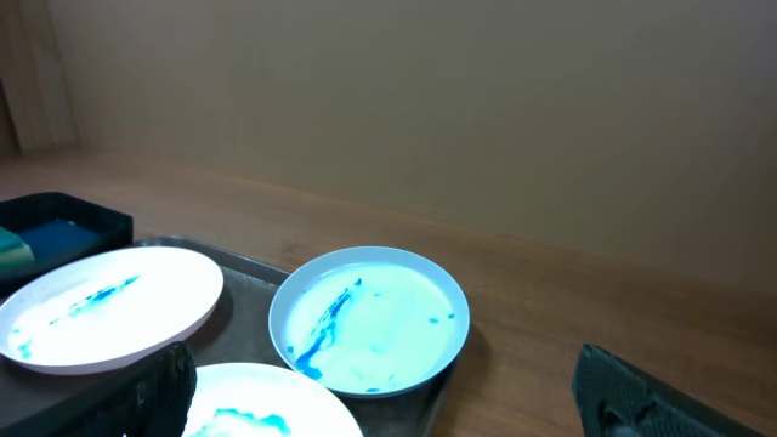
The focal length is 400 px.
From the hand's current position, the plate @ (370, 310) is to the left.
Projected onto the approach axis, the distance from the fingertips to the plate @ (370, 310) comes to 24.3 cm.
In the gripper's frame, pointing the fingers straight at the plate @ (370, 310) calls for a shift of 1.6 cm to the left and 17.3 cm down.
